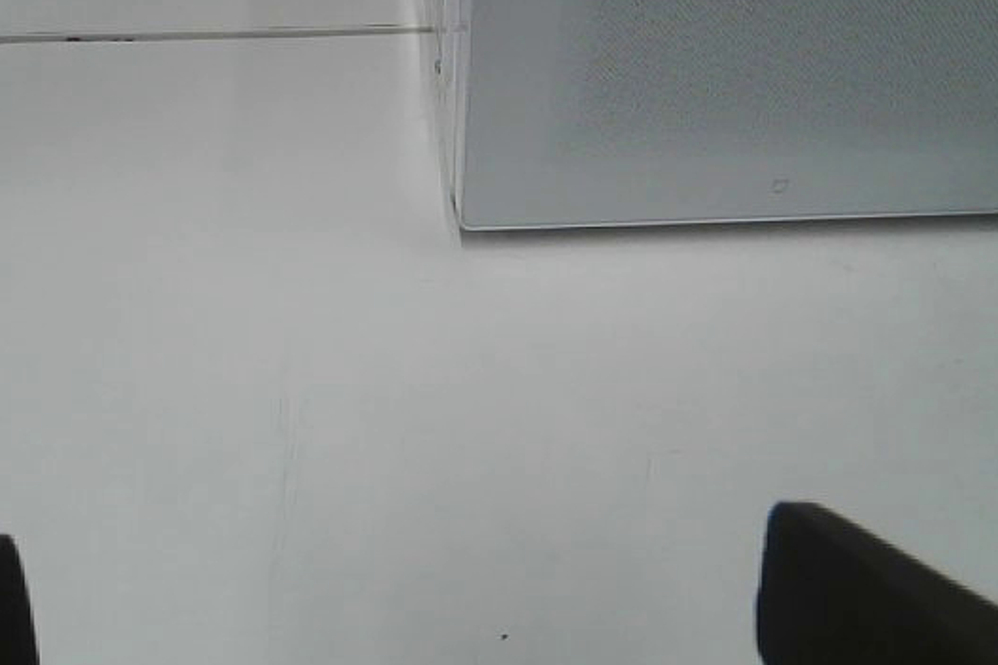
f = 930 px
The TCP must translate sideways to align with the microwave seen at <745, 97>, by 17.9 cm to the right.
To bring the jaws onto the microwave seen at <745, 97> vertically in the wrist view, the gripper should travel 2.7 cm up.
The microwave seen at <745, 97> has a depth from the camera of 47.2 cm.
